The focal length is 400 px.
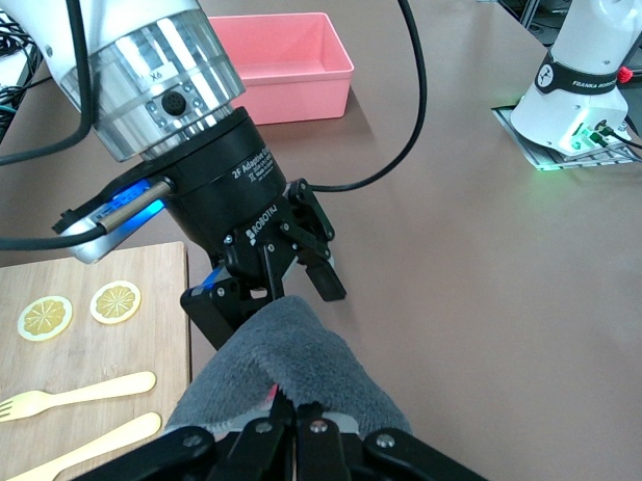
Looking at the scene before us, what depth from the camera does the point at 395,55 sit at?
1019 mm

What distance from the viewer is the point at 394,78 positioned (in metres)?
0.946

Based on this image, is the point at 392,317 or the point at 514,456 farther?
the point at 392,317

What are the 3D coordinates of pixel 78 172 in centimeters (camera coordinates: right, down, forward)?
(-41.8, -11.7, 69.6)

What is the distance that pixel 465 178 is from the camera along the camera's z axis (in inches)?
28.74

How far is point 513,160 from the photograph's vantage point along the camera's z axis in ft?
2.525

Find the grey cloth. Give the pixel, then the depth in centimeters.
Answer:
(291, 353), 15.3 centimeters

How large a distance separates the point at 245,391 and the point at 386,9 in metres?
1.308

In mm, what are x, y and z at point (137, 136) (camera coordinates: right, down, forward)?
(-116, -66, 255)

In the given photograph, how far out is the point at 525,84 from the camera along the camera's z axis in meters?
0.955

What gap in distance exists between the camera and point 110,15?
0.225 meters

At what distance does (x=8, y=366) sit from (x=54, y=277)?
0.126 metres

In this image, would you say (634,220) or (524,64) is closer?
(634,220)

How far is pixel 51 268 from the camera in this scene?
56.3 cm

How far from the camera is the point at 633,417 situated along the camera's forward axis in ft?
1.535

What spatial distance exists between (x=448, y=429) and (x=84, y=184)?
666 mm

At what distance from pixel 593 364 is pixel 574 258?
17.8 centimetres

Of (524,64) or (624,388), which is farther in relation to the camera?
(524,64)
